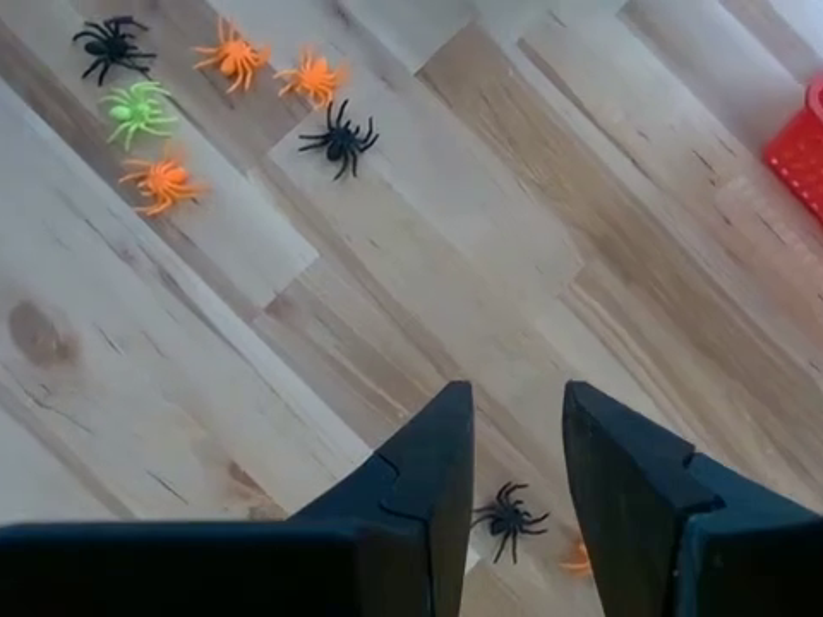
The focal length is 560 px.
[request] Is the small orange spider trinket @ [163, 179] to your left, gripper-wise? Answer in JSON.
[reply] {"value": true}
[request] Is the light green decoration @ [138, 112] to your left, gripper-wise? Answer in JSON.
[reply] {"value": true}
[request] With 0.088 metres more along my pointing direction, would I still be short of the light green decoration @ [138, 112]? Answer in JSON.
[reply] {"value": true}
[request] Is the small orange spider trinket @ [163, 179] higher or lower than the gripper's aim point in the wrist camera, and by what distance, in meters? Answer in JSON. Count up as positive.
[reply] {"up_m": 0.025}
[request] how far forward along the gripper's axis is the small orange spider trinket @ [163, 179] relative to the finger tips
In meters, please. Answer in JSON.
[reply] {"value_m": 0.152}
